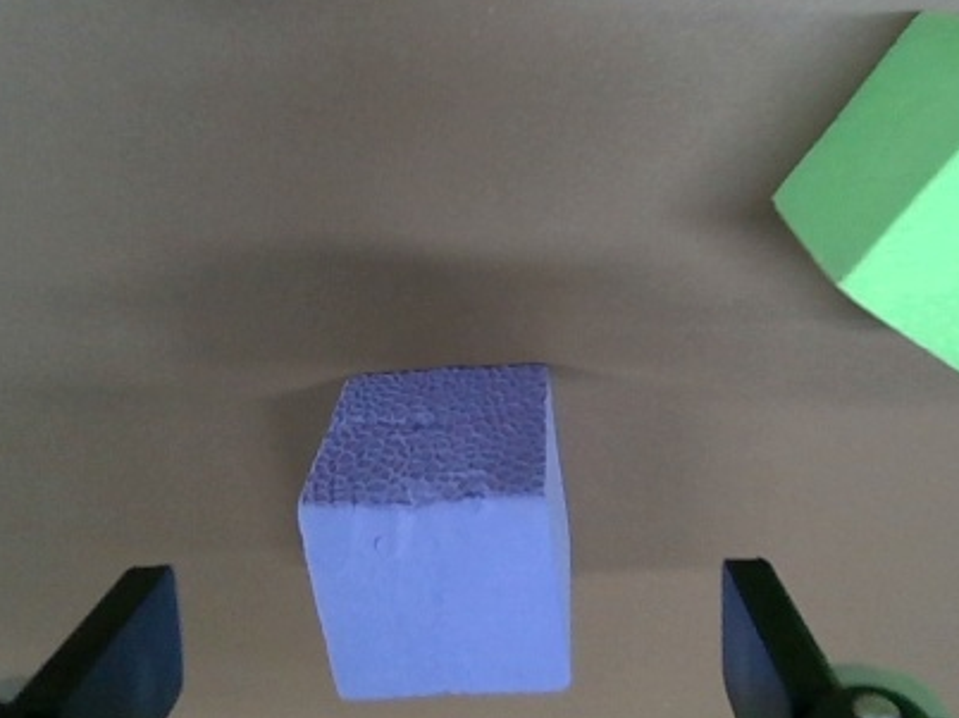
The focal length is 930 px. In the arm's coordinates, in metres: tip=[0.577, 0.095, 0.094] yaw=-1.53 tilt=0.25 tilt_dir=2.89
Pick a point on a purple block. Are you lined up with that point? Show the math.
Purple block: at (442, 533)
Spot straight below the gripper: (497, 329)
Gap right in the picture ≈ -0.008 m
Gap up in the picture ≈ -0.022 m
Picture right, in the arm's axes = (cos(yaw), sin(yaw)) = (cos(-1.53), sin(-1.53)) = (0.041, -0.999)
Picture up, in the arm's axes = (-sin(yaw), cos(yaw)) = (0.999, 0.041)
Move = gap right · picture right + gap up · picture up = -0.008 · (0.041, -0.999) + (-0.022) · (0.999, 0.041) = (-0.022, 0.007) m
Target = tip + move = (0.577, 0.095) + (-0.022, 0.007) = (0.555, 0.102) m
Distance to move = √((-0.022)² + 0.007²) = 0.023 m
Lined up (within 0.02 m)? 0.023 ≥ 0.02, so no
